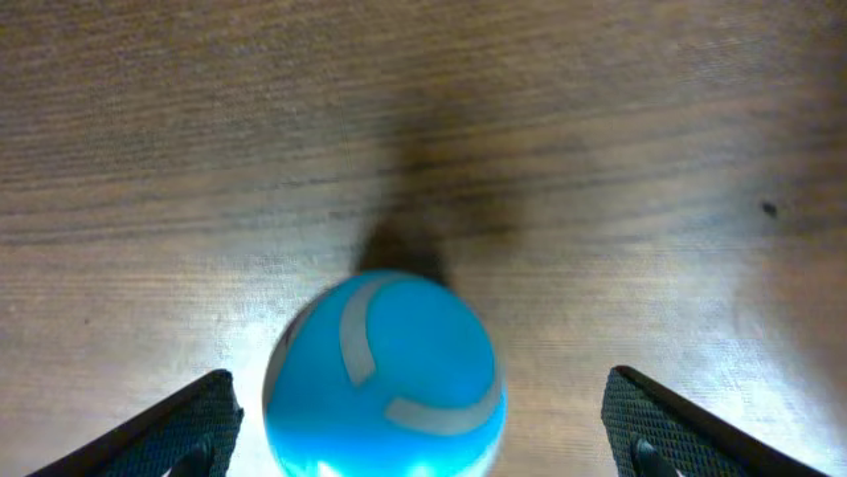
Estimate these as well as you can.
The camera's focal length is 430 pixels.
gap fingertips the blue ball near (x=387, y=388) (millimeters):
13
